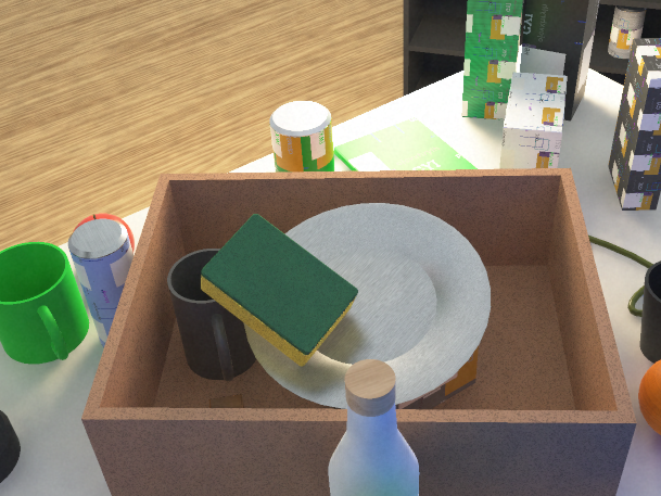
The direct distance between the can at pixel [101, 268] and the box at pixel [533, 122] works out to 19.7 inches.
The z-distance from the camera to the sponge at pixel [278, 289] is 27.8 inches.
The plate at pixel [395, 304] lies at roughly 29.6 inches from the camera.
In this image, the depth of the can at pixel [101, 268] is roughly 30.4 inches.
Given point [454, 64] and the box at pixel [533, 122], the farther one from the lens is point [454, 64].
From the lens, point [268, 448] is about 25.8 inches away.
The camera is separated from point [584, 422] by 24.3 inches.
